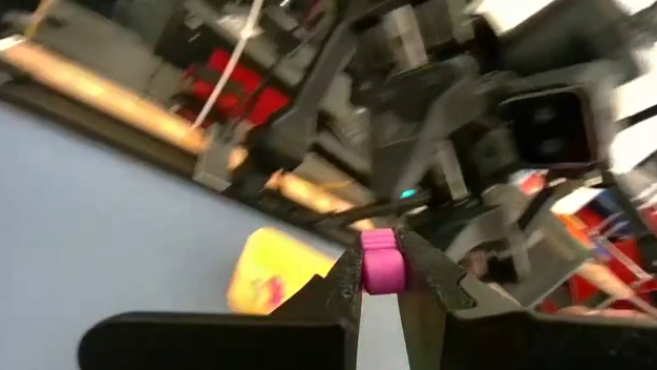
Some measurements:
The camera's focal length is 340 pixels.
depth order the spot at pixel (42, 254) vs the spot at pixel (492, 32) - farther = spot at pixel (42, 254)
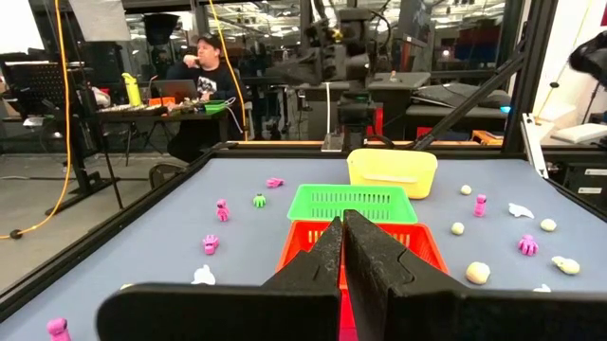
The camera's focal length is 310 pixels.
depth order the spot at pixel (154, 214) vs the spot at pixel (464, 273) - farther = spot at pixel (154, 214)
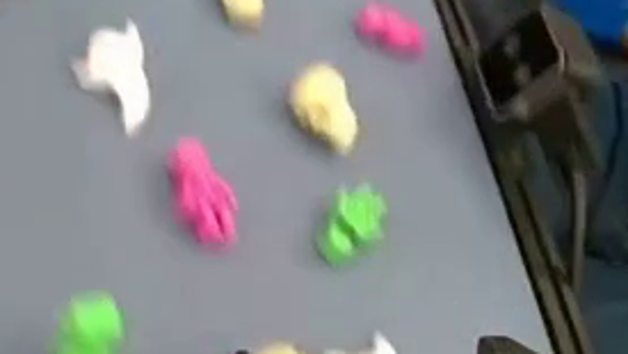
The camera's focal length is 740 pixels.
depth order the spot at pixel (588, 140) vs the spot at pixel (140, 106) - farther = spot at pixel (588, 140)
